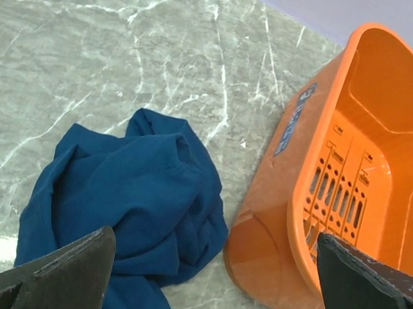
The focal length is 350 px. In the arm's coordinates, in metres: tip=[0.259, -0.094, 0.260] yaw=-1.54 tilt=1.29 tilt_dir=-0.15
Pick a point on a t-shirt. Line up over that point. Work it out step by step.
T-shirt: pixel (123, 213)
Where the gripper would land: (94, 289)
Offset right in the image ≈ -0.008 m (measured in the arm's xy plane; from this camera angle, the point appears right of the landing spot)
Offset up in the image ≈ 0.046 m
Image right, in the arm's axes = (cos(yaw), sin(yaw)) = (cos(-1.54), sin(-1.54)) = (0.031, -1.000)
Image up, in the arm's axes = (-sin(yaw), cos(yaw)) = (1.000, 0.031)
Move = offset right × image right + offset up × image up = -0.008 × (0.031, -1.000) + 0.046 × (1.000, 0.031) = (0.046, 0.009) m
New position = tip + move = (0.259, -0.094) + (0.046, 0.009) = (0.305, -0.085) m
Distance to move = √(0.046² + 0.009²) = 0.047 m
Lined up already (within 0.02 m)? 0.047 ≥ 0.02, so no
